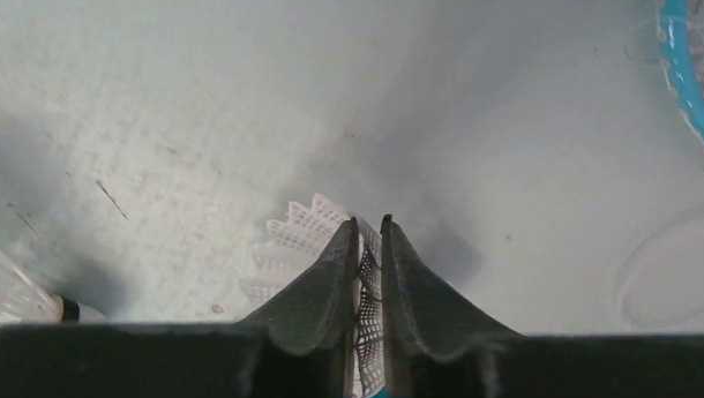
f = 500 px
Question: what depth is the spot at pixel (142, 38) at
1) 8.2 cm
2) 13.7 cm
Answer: 2)

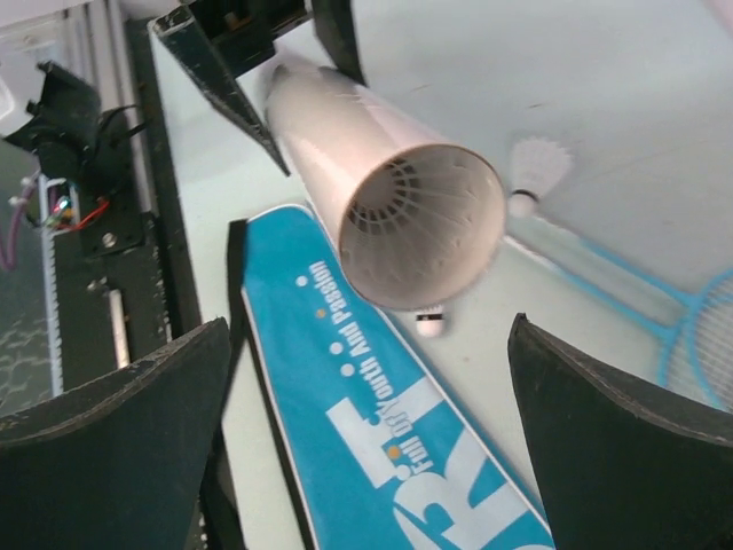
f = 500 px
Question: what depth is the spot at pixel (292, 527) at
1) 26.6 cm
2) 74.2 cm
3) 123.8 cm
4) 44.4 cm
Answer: 4)

